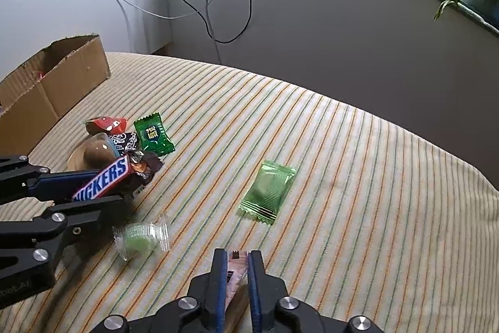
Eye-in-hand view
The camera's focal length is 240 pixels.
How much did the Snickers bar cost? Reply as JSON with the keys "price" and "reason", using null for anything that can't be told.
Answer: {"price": null, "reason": "The photo does not show what the bar cost."}
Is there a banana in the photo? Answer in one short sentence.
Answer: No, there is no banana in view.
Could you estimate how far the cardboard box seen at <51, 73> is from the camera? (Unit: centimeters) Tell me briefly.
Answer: Around 17.1 centimeters.
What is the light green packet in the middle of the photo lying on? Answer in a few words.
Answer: A striped cloth
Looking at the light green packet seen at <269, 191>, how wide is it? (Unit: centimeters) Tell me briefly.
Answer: I'd estimate 2.4 centimeters.
